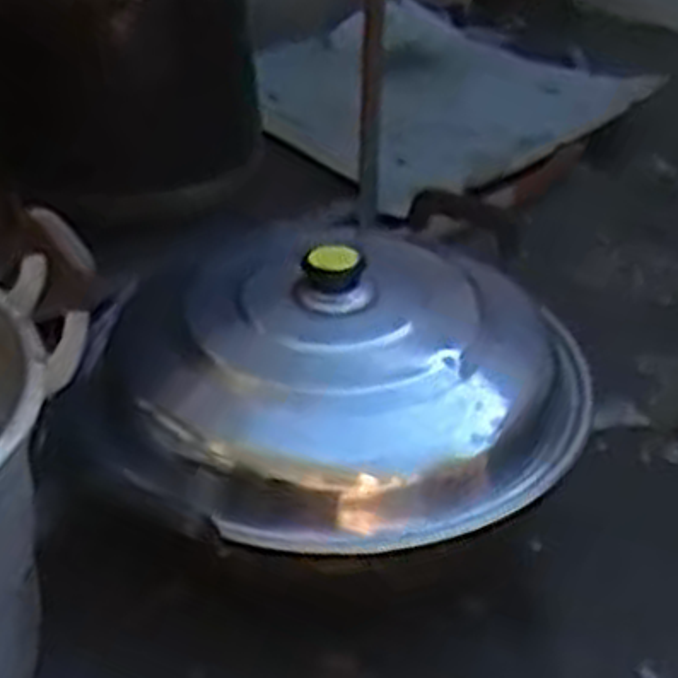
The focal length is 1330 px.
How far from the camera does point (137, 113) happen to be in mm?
1157

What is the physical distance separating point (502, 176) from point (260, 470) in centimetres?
84.2

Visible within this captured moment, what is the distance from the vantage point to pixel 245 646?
34.48 inches

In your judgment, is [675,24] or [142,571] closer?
[142,571]

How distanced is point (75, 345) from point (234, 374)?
115 millimetres

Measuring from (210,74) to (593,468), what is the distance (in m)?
0.458

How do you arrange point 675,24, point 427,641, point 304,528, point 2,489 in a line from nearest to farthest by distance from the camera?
1. point 2,489
2. point 304,528
3. point 427,641
4. point 675,24

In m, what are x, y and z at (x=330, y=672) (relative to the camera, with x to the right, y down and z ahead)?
(-0.006, 0.217, 0.861)

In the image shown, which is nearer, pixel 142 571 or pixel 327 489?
pixel 327 489

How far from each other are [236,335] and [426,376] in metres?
0.128

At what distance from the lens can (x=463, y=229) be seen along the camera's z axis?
1157mm

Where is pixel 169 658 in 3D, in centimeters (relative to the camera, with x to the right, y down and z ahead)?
(-11.2, 21.2, 87.5)

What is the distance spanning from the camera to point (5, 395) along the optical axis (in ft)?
2.816

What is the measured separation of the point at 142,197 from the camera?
1184 millimetres

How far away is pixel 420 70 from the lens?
70.11 inches

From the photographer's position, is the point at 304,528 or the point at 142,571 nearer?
the point at 304,528

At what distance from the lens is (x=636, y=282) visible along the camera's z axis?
1.394m

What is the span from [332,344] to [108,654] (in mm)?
253

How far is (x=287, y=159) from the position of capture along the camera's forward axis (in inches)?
54.42

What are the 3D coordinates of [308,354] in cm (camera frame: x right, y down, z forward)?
(-2.0, 1.0, 86.0)

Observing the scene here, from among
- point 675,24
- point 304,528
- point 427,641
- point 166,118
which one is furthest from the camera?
point 675,24

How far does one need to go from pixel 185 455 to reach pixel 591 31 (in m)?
1.583

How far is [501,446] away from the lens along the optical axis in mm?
861
